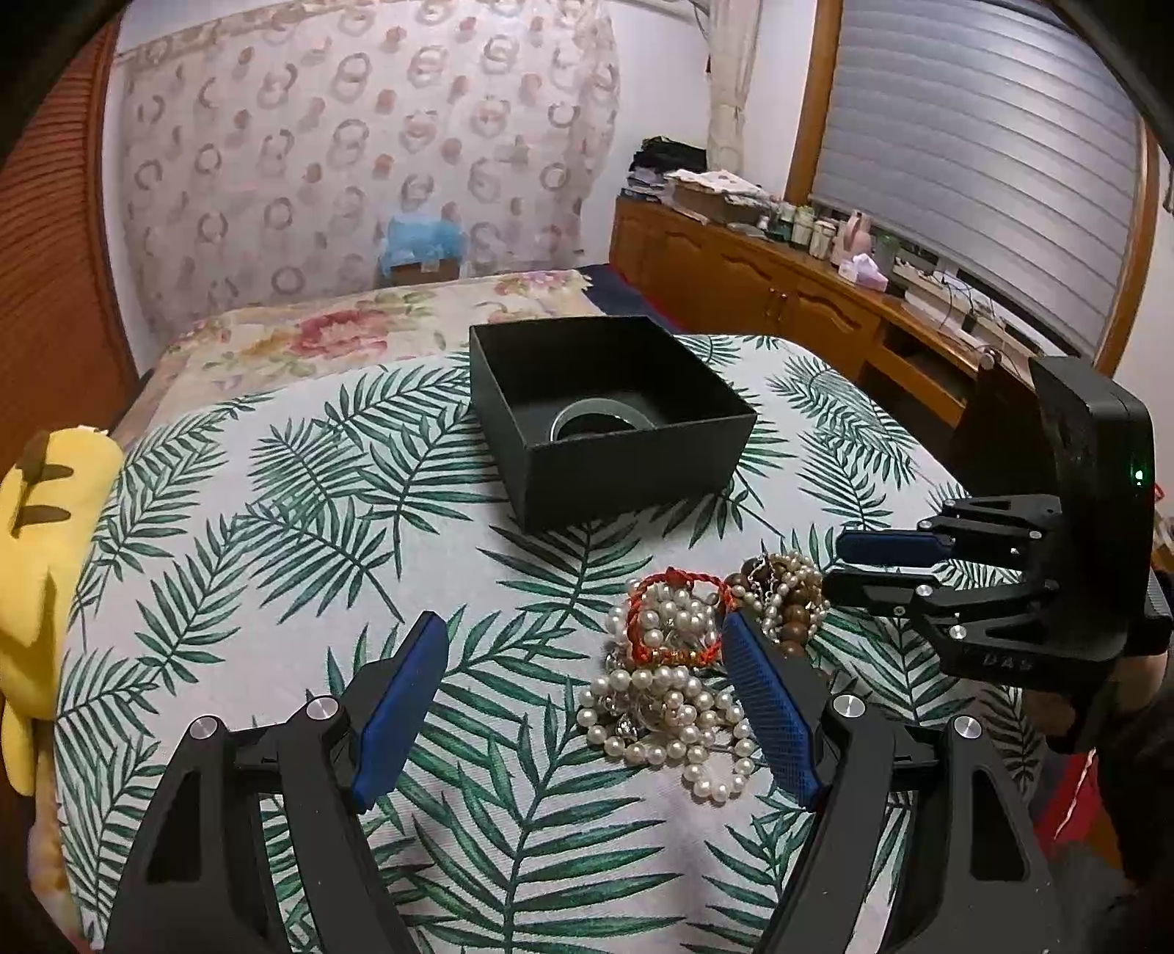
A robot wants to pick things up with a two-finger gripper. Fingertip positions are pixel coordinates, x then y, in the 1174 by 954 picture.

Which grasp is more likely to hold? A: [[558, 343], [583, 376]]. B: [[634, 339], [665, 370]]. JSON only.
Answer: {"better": "A", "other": "finger_hits_object"}

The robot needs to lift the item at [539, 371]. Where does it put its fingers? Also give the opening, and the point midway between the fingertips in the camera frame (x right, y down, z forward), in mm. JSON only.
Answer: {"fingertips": [[451, 435], [525, 404]], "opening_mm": 50, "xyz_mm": [-53, -44, 242]}

